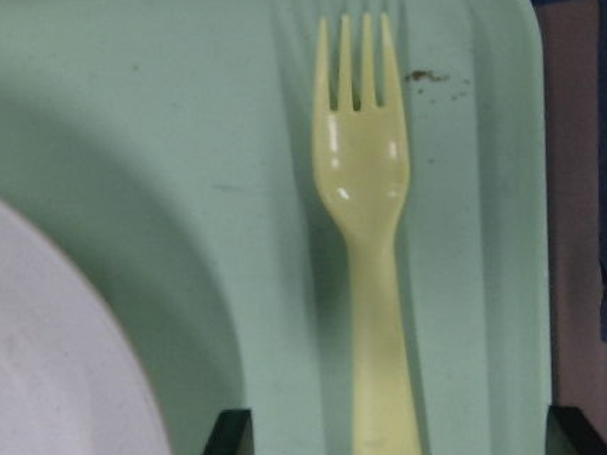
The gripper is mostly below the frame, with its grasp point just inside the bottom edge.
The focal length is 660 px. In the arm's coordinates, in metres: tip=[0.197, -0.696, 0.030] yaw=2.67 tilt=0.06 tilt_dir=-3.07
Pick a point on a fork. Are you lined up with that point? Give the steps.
Fork: at (360, 148)
Going straight down, the gripper lands at: (385, 397)
Gap right in the image ≈ -0.005 m
Gap up in the image ≈ 0.070 m
Image right, in the arm's axes = (cos(yaw), sin(yaw)) = (cos(2.67), sin(2.67)) = (-0.891, 0.454)
Image up, in the arm's axes = (-sin(yaw), cos(yaw)) = (-0.454, -0.891)
Move = gap right × image right + gap up × image up = -0.005 × (-0.891, 0.454) + 0.070 × (-0.454, -0.891) = (-0.027, -0.065) m
New position = tip + move = (0.197, -0.696) + (-0.027, -0.065) = (0.170, -0.761) m
Distance to move = √((-0.027)² + (-0.065)²) = 0.070 m
Lined up (within 0.02 m)? 0.070 ≥ 0.02, so no
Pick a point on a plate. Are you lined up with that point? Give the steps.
Plate: at (26, 420)
Going straight down, the gripper lands at: (385, 397)
Gap right in the image ≈ -0.101 m
Gap up in the image ≈ -0.003 m
Image right, in the arm's axes = (cos(yaw), sin(yaw)) = (cos(2.67), sin(2.67)) = (-0.891, 0.454)
Image up, in the arm's axes = (-sin(yaw), cos(yaw)) = (-0.454, -0.891)
Move = gap right × image right + gap up × image up = -0.101 × (-0.891, 0.454) + (-0.003) × (-0.454, -0.891) = (0.091, -0.043) m
New position = tip + move = (0.197, -0.696) + (0.091, -0.043) = (0.288, -0.739) m
Distance to move = √(0.091² + (-0.043)²) = 0.101 m
Lined up (within 0.02 m)? 0.101 ≥ 0.02, so no
